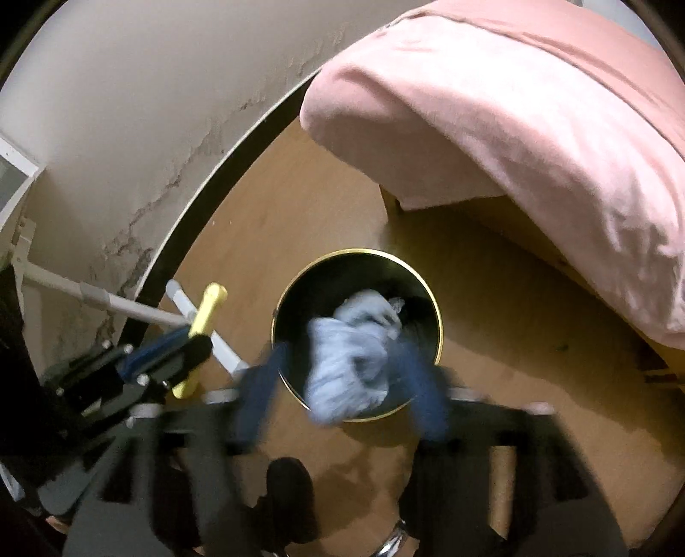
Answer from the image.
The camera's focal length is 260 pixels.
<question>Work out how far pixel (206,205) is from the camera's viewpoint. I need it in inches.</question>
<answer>31.1</answer>
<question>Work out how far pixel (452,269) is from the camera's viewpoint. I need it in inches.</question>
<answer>21.9</answer>
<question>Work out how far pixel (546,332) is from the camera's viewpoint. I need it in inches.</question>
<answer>17.7</answer>
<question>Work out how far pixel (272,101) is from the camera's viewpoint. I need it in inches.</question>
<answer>30.6</answer>
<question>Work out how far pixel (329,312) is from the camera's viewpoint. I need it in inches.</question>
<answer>20.1</answer>
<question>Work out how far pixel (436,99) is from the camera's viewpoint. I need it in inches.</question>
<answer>7.1</answer>
